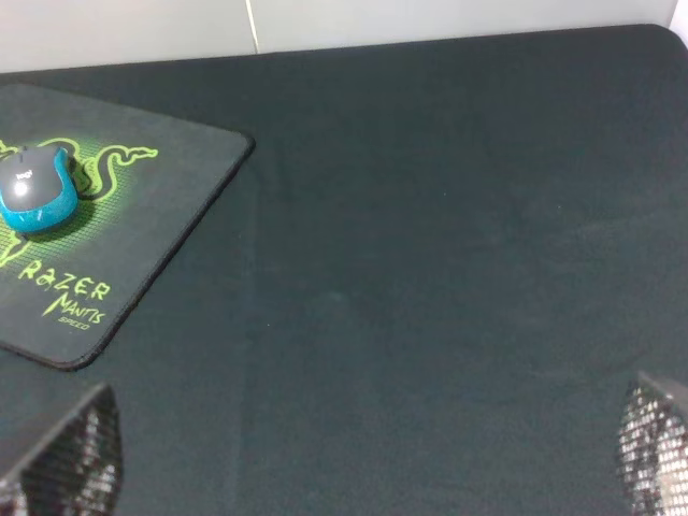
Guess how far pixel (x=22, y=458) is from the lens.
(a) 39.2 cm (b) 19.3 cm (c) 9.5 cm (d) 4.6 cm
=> c
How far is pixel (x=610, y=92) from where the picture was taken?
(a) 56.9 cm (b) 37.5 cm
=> a
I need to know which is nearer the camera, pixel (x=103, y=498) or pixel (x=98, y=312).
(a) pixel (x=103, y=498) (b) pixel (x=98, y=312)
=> a
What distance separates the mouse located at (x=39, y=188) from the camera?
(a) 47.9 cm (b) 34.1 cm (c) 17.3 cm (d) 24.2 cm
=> a
